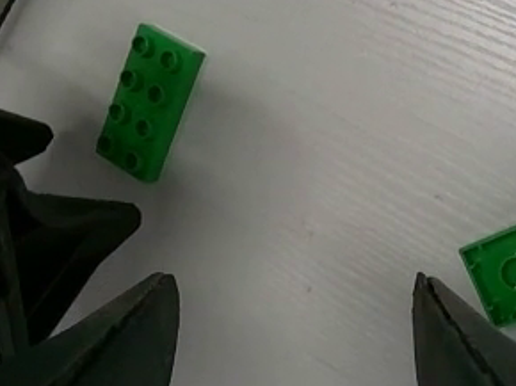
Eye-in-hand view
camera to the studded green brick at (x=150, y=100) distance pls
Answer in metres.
0.303 metres
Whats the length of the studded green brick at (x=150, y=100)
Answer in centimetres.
6.4 centimetres
